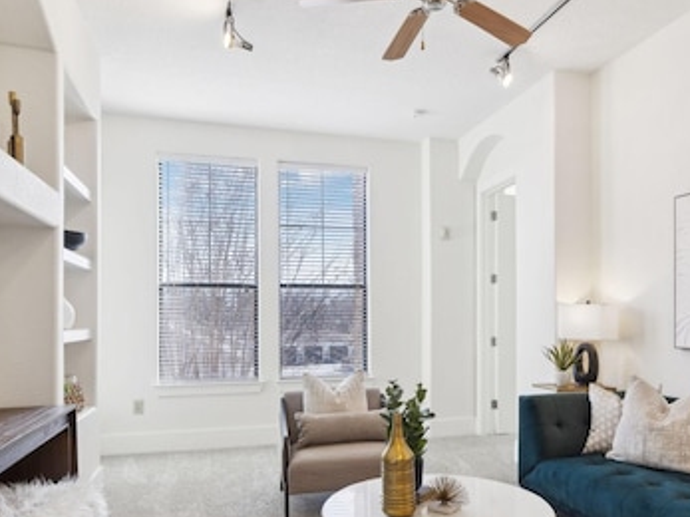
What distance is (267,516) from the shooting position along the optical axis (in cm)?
338

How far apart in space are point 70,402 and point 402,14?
10.4 feet

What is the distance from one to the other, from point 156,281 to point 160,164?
42.4 inches

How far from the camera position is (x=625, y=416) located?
2.92 metres

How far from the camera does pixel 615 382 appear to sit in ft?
12.7

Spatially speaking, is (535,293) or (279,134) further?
(279,134)

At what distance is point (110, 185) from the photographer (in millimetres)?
5450

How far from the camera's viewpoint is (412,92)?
189 inches

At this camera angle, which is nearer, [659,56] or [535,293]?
[659,56]

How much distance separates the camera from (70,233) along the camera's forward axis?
3776mm

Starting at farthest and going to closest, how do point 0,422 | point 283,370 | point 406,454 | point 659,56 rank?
1. point 283,370
2. point 659,56
3. point 0,422
4. point 406,454

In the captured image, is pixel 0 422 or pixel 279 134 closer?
pixel 0 422

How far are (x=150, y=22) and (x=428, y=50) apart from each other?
177 cm

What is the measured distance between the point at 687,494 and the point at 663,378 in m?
1.29

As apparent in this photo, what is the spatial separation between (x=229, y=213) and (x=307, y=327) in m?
1.31

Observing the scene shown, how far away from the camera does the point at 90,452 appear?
12.4 ft

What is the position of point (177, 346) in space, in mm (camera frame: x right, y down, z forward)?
(-1530, 845, 5451)

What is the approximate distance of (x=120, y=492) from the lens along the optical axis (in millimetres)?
4006

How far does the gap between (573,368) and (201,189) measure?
12.1 ft

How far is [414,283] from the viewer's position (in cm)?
598

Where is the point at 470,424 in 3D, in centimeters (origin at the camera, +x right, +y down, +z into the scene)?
(130, 172, 568)

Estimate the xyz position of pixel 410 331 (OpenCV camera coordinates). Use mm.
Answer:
(701, 772, 5927)

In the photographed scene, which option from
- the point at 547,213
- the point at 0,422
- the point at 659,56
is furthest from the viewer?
the point at 547,213
